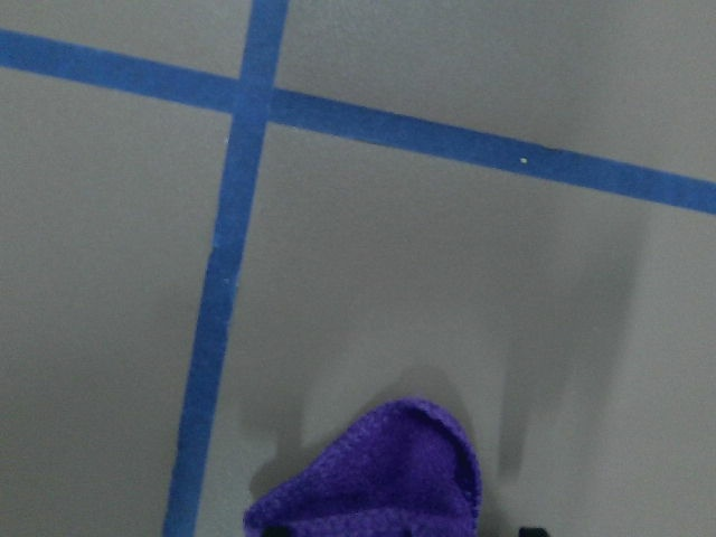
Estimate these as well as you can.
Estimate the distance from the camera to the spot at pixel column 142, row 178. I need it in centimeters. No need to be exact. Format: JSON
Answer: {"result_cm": 15}
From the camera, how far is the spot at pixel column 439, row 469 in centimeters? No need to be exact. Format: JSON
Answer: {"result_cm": 16}
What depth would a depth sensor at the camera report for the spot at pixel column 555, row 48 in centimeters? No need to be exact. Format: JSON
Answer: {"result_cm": 16}
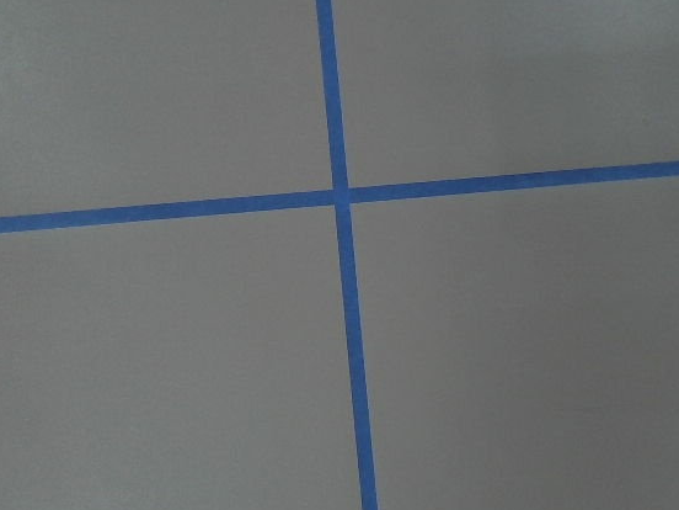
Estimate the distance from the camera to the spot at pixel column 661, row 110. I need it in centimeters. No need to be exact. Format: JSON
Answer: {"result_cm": 38}
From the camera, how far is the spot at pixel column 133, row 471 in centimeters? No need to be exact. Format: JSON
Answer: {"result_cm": 36}
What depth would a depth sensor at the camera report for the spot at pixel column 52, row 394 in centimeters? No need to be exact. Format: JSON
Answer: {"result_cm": 36}
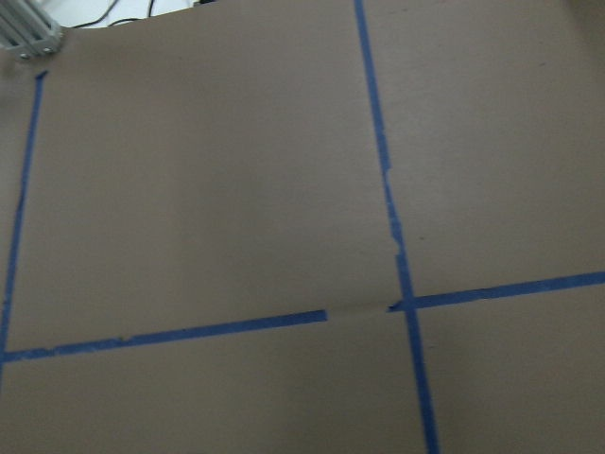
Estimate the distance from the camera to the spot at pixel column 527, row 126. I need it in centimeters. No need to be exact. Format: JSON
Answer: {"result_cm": 41}
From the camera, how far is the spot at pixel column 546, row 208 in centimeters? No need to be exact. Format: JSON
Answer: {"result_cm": 38}
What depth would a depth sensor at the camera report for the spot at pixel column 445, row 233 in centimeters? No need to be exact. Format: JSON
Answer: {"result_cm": 39}
